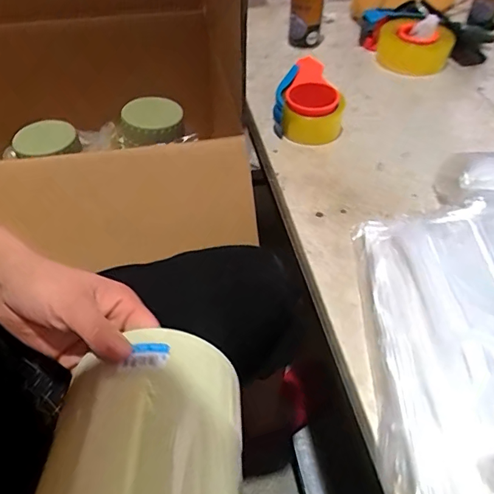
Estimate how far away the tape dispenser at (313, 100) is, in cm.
70.4
